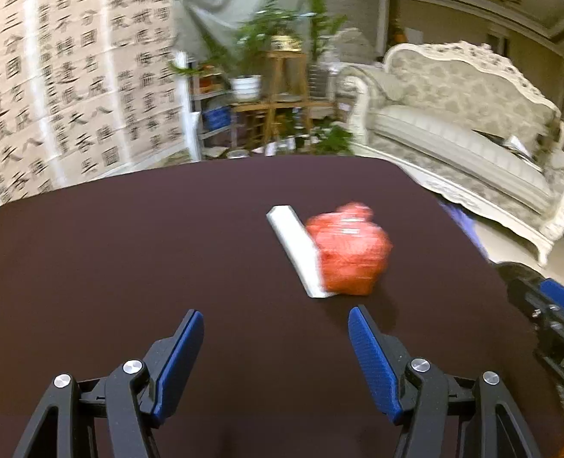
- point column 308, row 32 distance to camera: 110.5 centimeters.
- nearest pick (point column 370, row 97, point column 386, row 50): Point column 370, row 97.
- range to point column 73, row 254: 20.3 centimeters.
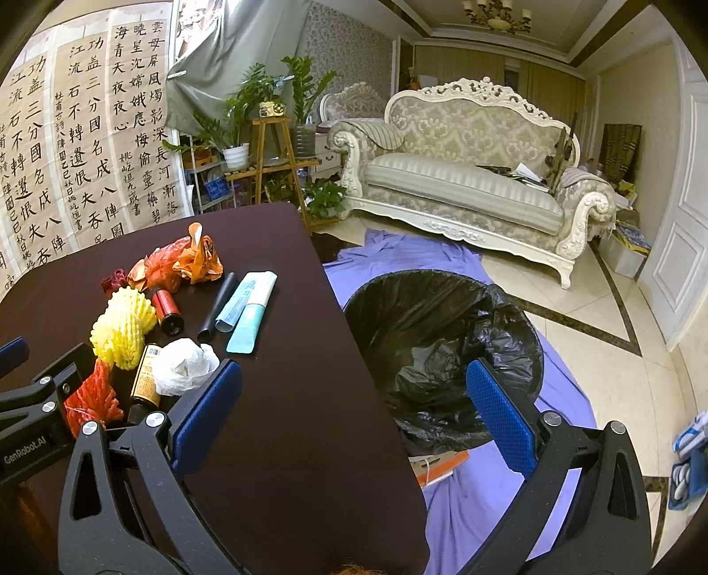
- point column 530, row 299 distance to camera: 123.6 centimeters.
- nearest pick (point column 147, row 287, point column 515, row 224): Point column 147, row 287.
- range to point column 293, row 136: 133.9 centimeters.
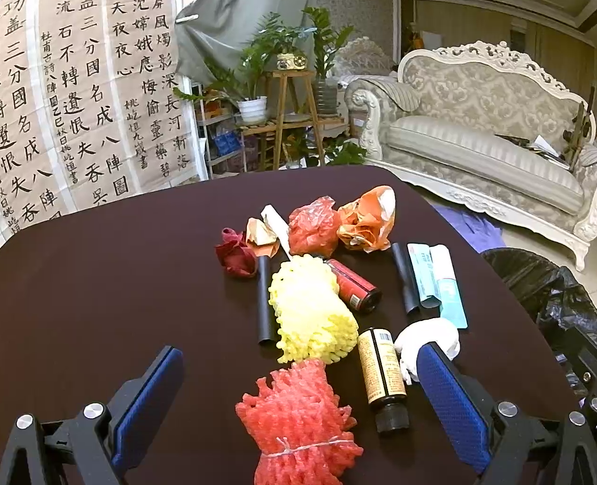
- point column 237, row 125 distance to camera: 137.8 centimeters.
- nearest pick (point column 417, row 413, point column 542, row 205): Point column 417, row 413.
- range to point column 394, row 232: 30.9 centimeters.
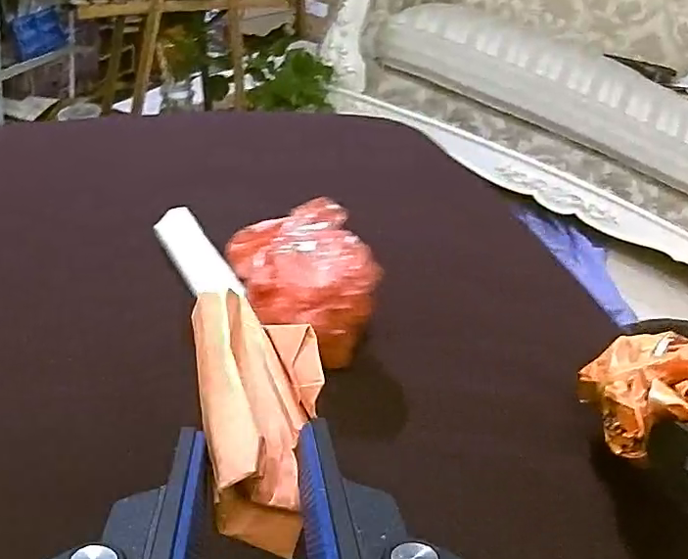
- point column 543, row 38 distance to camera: 158.5 centimeters.
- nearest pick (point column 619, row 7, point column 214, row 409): Point column 214, row 409.
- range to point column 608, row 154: 151.0 centimeters.
